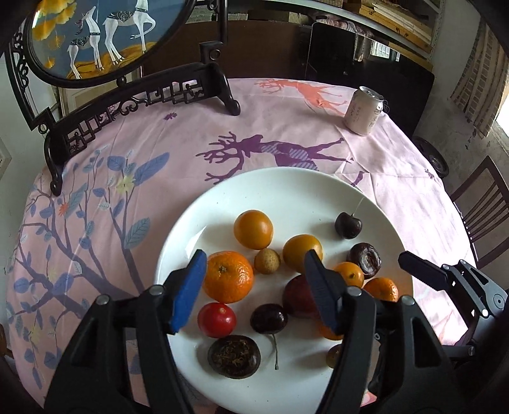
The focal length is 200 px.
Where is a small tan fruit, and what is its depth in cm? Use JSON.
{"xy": [267, 260], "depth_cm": 16.3}
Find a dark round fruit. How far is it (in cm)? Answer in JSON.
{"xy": [234, 357], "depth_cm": 11.2}
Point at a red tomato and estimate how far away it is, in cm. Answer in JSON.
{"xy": [216, 318], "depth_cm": 12.5}
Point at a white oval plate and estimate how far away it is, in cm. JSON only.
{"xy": [301, 200], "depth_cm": 21.8}
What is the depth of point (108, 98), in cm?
22.8
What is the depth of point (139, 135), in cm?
28.9
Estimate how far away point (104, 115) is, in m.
0.25
